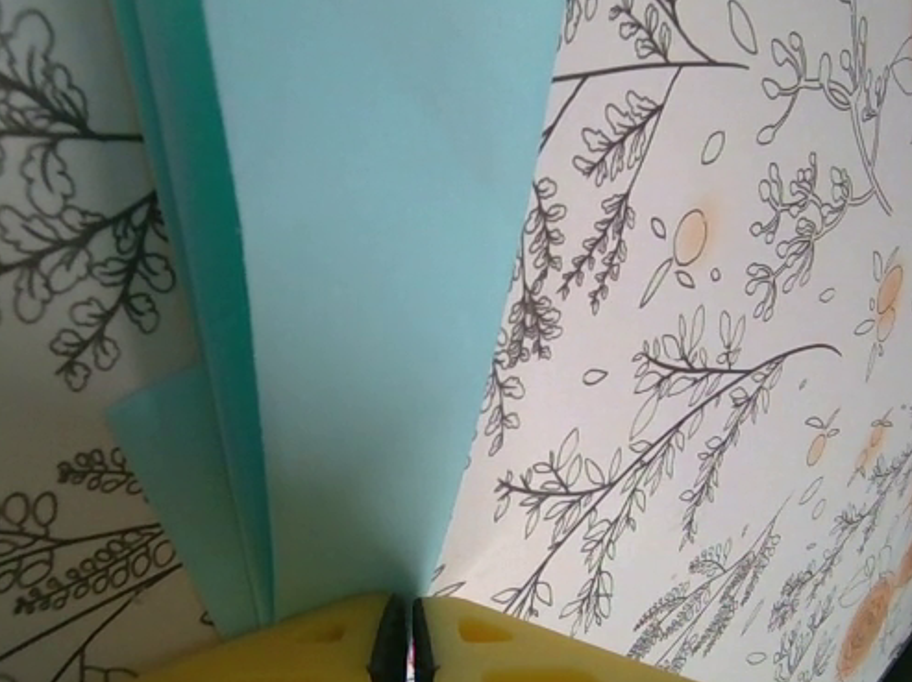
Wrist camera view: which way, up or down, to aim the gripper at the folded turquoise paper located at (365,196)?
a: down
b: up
b
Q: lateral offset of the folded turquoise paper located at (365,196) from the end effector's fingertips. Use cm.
0.4 centimetres left.
